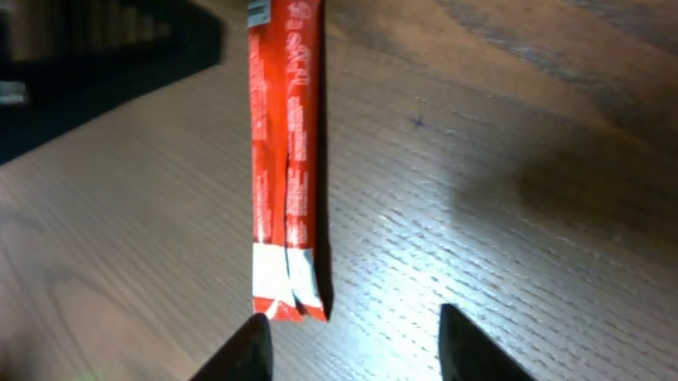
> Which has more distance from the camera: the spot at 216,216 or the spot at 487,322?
the spot at 216,216
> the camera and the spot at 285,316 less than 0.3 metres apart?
yes
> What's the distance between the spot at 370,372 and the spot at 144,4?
0.145 metres
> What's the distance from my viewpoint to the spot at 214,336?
0.203 metres
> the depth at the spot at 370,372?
0.157 metres
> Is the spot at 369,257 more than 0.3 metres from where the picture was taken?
no
